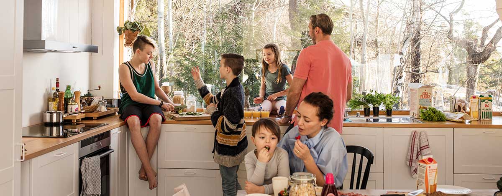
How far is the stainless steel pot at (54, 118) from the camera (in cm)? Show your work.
Edges: (43, 117), (62, 117)
Actual size ≈ 14.0 cm
Size in the image = 62 - 43 = 19 px
Focal length ≈ 470 px
Depth = focal length · actual size / size in the image = 470 · 14.0 / 19 = 346.3 cm
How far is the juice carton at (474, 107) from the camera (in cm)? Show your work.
Edges: (474, 95), (474, 120)
Actual size ≈ 21.0 cm
Size in the image = 120 - 95 = 25 px
Depth = focal length · actual size / size in the image = 470 · 21.0 / 25 = 394.8 cm
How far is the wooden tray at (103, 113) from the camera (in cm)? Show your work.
Edges: (85, 117), (118, 111)
Actual size ≈ 26.3 cm
Size in the image = √((118 - 85)² + (117 - 111)²) = 34 px
Depth = focal length · actual size / size in the image = 470 · 26.3 / 34 = 363.6 cm
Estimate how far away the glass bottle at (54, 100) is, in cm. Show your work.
Edges: (53, 87), (53, 111)
Actual size ≈ 17.5 cm
Size in the image = 111 - 87 = 24 px
Depth = focal length · actual size / size in the image = 470 · 17.5 / 24 = 342.7 cm
